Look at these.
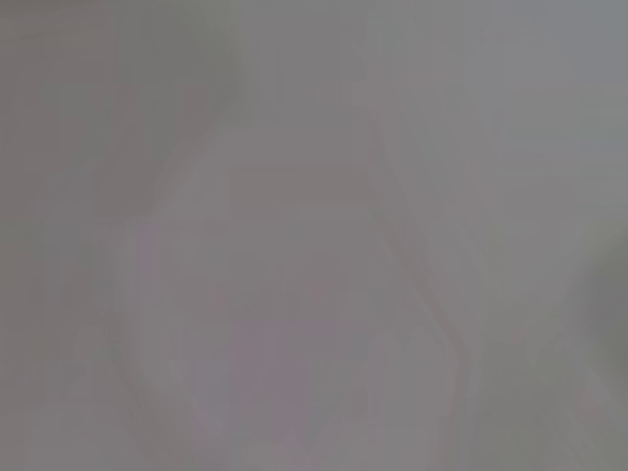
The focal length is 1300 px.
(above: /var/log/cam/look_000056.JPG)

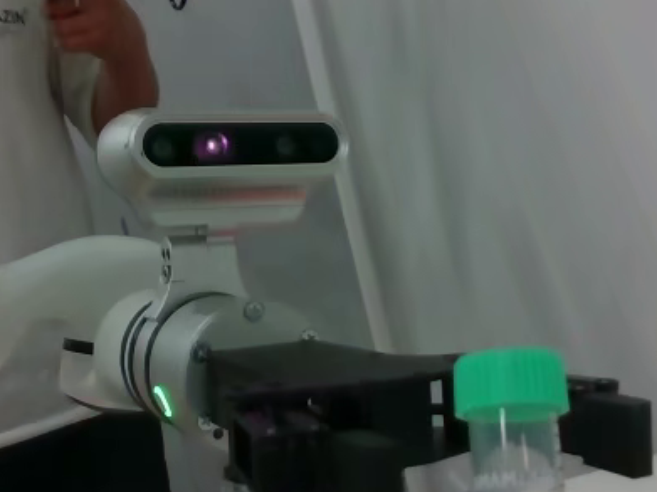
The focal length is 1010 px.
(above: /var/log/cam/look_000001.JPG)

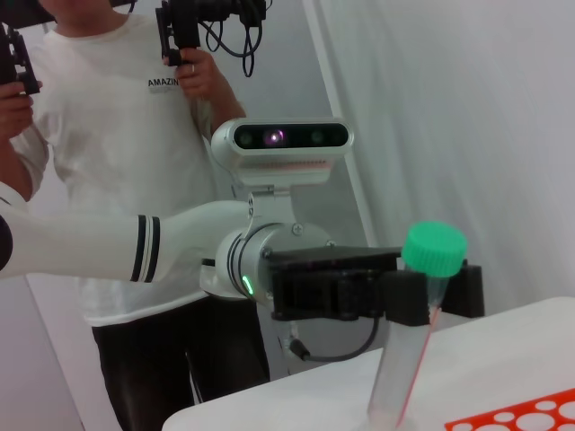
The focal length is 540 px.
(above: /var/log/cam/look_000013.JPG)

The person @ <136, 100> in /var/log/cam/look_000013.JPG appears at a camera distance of 0.967 metres.
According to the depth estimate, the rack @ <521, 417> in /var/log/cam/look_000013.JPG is 0.461 metres from the camera.
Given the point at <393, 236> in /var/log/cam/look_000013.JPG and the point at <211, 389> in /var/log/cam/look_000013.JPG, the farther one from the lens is the point at <393, 236> in /var/log/cam/look_000013.JPG.
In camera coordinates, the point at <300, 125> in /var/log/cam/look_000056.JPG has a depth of 0.279 metres.
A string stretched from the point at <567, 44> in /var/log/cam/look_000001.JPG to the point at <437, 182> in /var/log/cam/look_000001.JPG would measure 0.406 metres.
